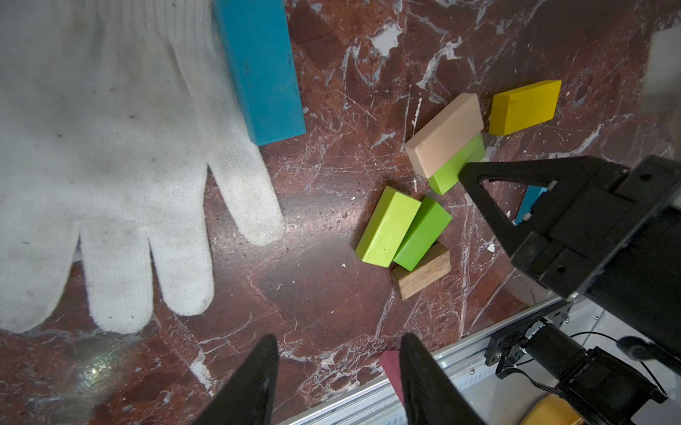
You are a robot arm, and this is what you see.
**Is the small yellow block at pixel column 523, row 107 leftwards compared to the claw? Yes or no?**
no

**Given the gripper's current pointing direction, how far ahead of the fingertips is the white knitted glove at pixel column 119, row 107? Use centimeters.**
The white knitted glove at pixel column 119, row 107 is 5.7 centimeters ahead.

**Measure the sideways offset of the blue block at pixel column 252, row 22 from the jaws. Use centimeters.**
3.9 centimeters left, approximately.

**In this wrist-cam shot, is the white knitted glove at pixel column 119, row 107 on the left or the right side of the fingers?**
I'd say left.

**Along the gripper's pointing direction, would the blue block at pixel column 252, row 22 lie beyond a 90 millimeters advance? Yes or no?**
no

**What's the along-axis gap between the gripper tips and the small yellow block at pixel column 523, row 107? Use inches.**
Roughly 5.8 inches ahead of the tips.

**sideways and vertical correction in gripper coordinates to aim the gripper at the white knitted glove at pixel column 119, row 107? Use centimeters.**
The sideways and vertical offset from the gripper's axis to the white knitted glove at pixel column 119, row 107 is 10.2 centimeters left and 7.9 centimeters up.

